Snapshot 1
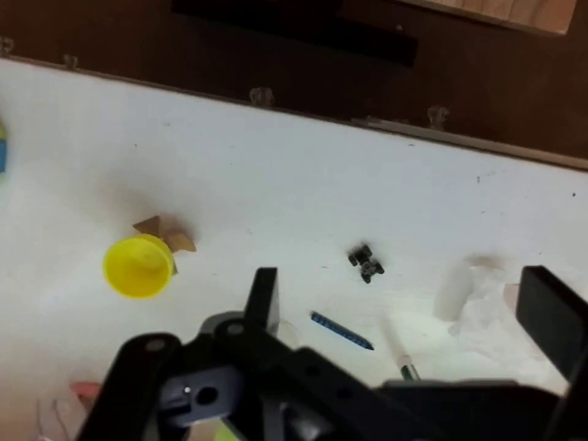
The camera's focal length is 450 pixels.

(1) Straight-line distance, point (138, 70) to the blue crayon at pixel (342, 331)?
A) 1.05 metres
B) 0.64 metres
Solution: A
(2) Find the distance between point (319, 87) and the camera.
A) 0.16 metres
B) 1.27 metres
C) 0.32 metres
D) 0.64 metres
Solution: B
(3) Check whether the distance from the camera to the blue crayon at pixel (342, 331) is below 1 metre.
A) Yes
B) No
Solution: A
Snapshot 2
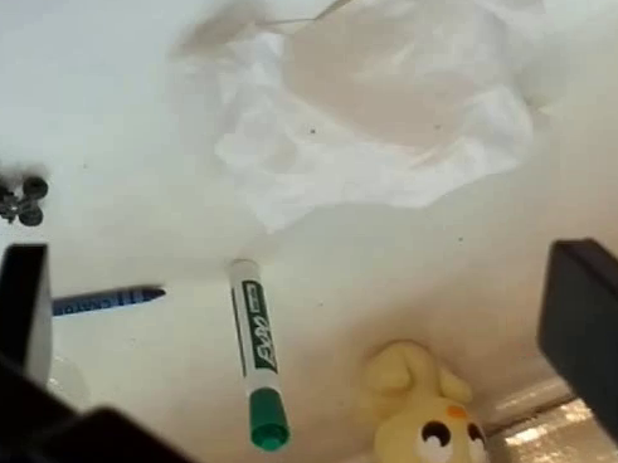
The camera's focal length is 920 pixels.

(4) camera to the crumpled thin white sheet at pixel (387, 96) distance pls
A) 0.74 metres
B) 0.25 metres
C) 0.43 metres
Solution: C
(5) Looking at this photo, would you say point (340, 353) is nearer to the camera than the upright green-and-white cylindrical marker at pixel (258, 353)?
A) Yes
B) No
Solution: B
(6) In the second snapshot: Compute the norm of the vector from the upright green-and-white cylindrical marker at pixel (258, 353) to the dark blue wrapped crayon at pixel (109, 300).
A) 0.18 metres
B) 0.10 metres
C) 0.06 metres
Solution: B
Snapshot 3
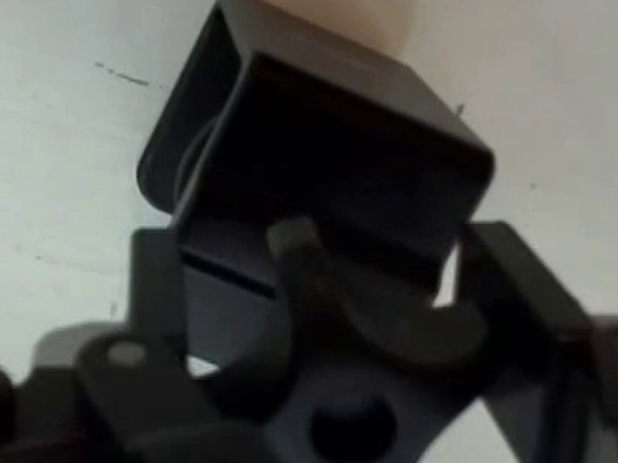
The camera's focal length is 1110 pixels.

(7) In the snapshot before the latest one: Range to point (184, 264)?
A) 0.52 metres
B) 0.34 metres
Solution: A
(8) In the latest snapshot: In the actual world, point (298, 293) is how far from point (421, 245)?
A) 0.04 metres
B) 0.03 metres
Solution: A
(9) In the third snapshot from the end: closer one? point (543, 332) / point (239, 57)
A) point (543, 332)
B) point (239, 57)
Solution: A
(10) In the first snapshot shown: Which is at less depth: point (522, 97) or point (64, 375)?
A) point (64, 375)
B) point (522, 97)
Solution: A
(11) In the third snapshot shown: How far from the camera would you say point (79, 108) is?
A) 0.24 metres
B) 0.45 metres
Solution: A
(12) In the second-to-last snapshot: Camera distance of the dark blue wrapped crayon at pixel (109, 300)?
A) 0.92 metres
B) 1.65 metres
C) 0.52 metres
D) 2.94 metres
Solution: C
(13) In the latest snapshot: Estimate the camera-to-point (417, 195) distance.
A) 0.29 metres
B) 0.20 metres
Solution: B
